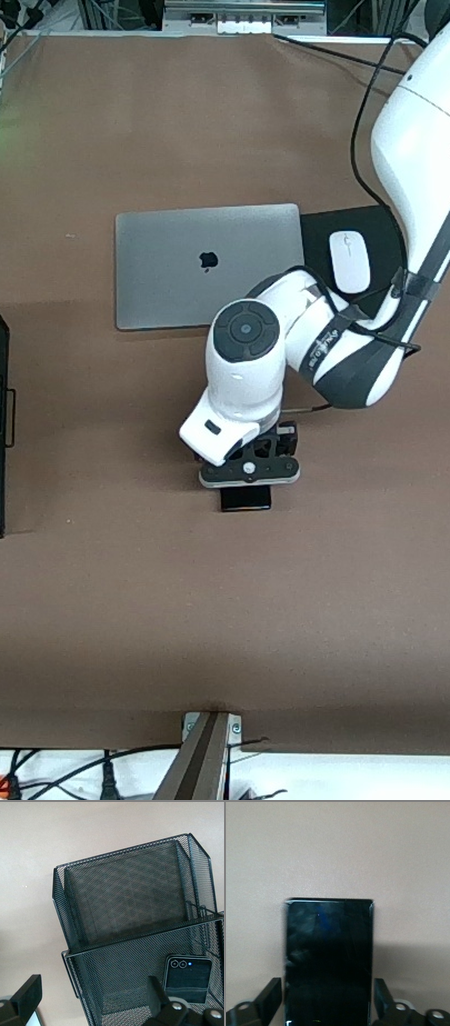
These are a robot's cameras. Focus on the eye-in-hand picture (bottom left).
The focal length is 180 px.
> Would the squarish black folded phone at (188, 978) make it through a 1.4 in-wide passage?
No.
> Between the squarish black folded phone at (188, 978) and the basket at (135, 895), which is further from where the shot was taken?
The basket.
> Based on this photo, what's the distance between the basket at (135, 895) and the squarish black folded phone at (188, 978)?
19.6 cm.
